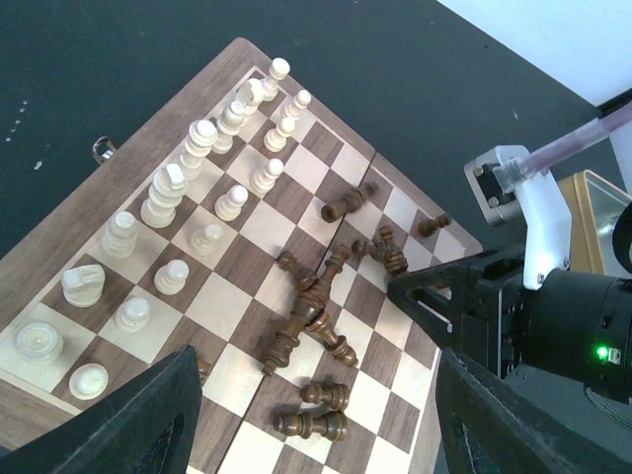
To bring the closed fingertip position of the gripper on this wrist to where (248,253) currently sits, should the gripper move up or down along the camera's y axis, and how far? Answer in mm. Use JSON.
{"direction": "up", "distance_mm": 25}

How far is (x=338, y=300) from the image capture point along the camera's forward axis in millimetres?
268

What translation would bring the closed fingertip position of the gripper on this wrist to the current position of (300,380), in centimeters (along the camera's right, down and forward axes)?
(-1.1, 5.3, 14.0)

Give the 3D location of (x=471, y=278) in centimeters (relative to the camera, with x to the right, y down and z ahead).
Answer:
(8.5, 2.2, 21.3)

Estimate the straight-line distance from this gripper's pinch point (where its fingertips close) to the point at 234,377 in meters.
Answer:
0.14

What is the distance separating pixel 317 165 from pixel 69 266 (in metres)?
0.18

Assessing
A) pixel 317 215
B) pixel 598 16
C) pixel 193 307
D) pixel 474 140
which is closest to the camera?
pixel 193 307

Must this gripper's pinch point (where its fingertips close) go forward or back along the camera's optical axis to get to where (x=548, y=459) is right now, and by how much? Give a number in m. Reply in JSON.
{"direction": "back", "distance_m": 0.044}

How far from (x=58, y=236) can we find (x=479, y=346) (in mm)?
222

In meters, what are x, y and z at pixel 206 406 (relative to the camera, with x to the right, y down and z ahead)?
(-0.059, 0.089, 0.205)

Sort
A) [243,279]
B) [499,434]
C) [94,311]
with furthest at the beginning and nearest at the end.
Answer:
[243,279]
[94,311]
[499,434]

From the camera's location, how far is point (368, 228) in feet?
0.99

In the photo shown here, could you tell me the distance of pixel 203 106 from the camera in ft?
0.87

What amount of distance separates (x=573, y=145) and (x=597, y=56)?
2.272ft

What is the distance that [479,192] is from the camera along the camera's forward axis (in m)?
0.21

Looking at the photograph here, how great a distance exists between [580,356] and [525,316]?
30 millimetres

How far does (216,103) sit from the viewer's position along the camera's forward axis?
270 millimetres

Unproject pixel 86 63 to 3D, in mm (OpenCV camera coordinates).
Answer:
(-155, -118, 256)

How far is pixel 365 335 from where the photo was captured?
0.890 ft

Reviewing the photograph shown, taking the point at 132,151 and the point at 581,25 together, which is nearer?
the point at 132,151

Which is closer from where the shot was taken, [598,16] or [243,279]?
[243,279]

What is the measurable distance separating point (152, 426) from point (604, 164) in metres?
0.83

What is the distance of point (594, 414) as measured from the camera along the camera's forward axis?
0.42m

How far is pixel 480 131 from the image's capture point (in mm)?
488

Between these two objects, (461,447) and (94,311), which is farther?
(94,311)

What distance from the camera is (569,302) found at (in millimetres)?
189

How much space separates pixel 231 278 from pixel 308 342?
6.3 centimetres
